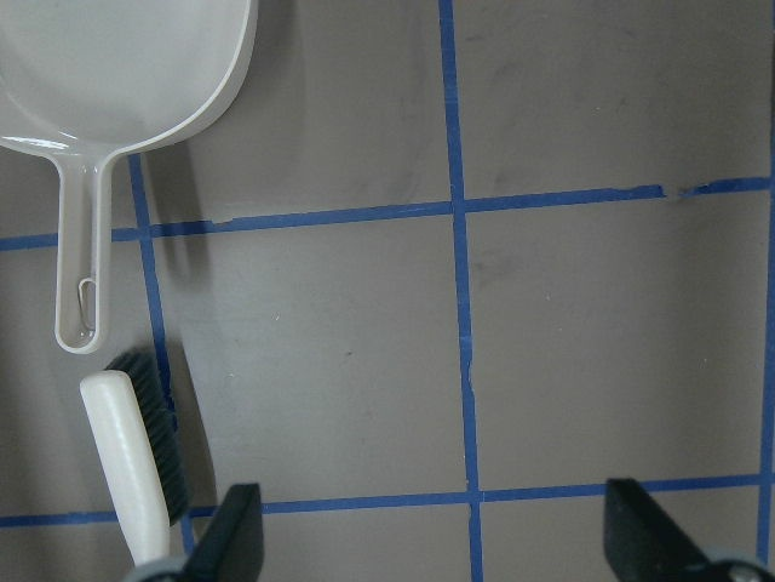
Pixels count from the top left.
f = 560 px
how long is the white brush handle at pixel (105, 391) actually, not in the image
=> 144 millimetres
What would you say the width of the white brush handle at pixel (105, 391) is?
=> 38 millimetres
